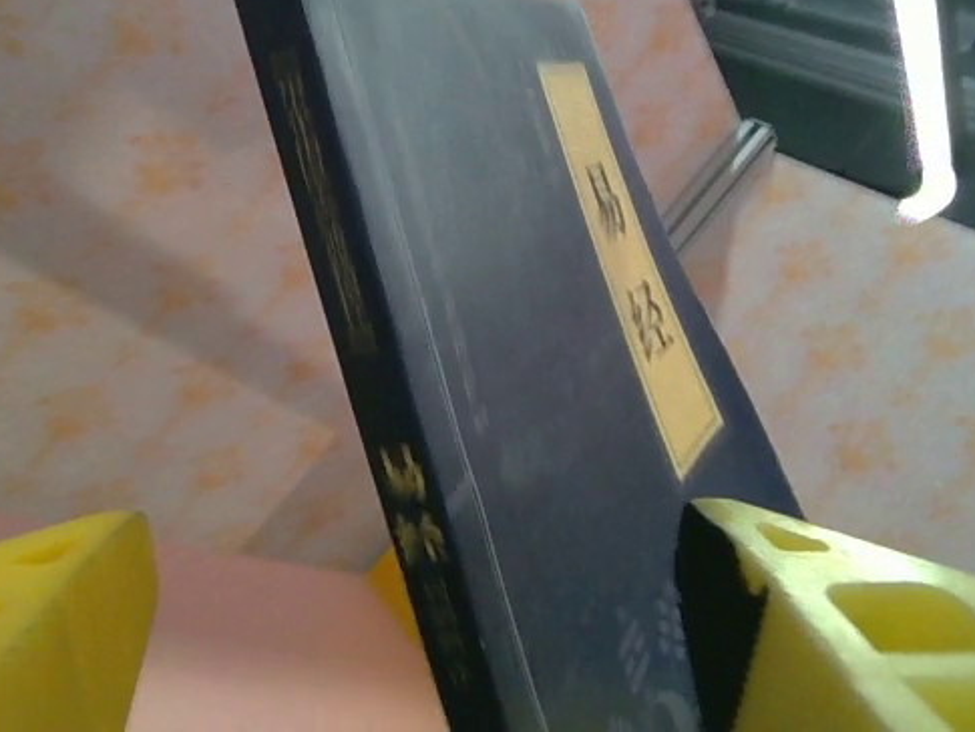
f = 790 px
1. How far does the arm still need to advance before the fingertips are even with the yellow label at (680, 401)? In inches, please.
2.8 inches
2. Relative to my gripper, is the book at (547, 395) on the left or the right?
right
3. How much further along its pointing direction must the tool tip go to reach the level of the book at (547, 395)? In inches, please.
1.2 inches
4. How far is the yellow label at (680, 401) displaced sideways from the gripper fingers? In inches, please.
2.2 inches to the right
